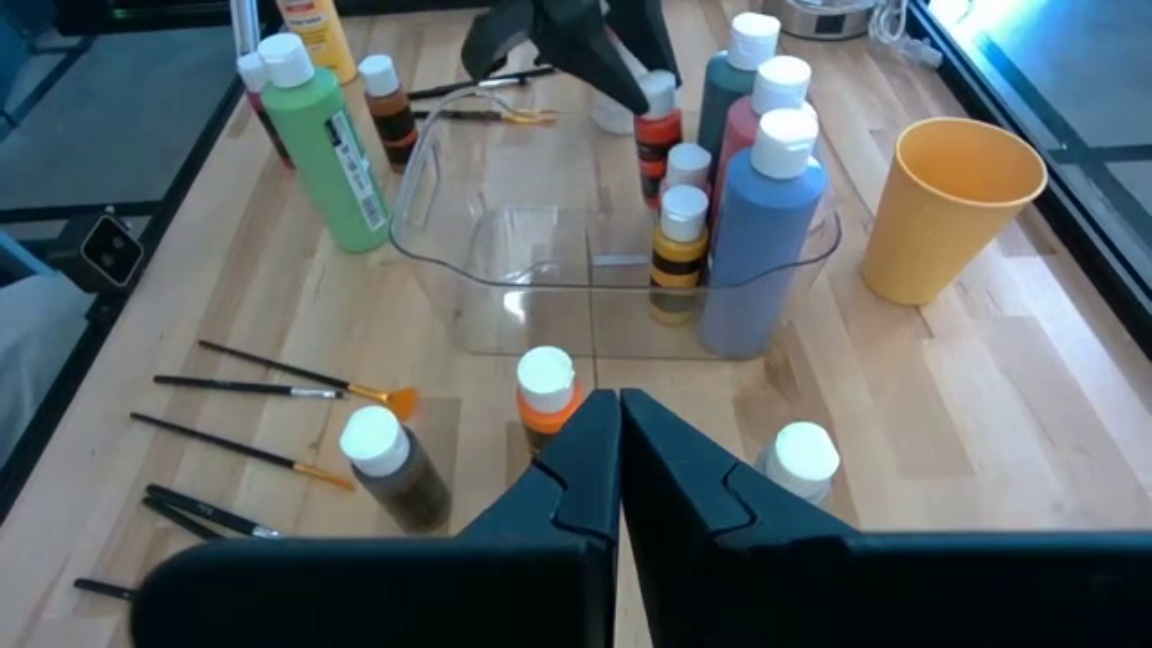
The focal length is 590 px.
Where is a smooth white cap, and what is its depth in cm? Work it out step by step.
Pixel: (546, 371)
Edge pixels: (546, 346), (546, 413)
Size in the image = 413 - 346 = 67 px
Actual size ≈ 3.2 cm
Depth = focal length · actual size / size in the image = 590 · 3.2 / 67 = 28.2 cm
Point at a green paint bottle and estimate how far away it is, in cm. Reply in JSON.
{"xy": [301, 98], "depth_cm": 36.7}
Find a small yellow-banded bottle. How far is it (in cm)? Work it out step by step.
Pixel: (681, 233)
Edge pixels: (673, 325), (685, 185)
Size in the image = √((685 - 673)² + (325 - 185)²) = 141 px
Actual size ≈ 8.3 cm
Depth = focal length · actual size / size in the image = 590 · 8.3 / 141 = 34.7 cm
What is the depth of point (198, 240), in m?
0.491
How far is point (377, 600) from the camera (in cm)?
3.3
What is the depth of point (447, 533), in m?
0.335
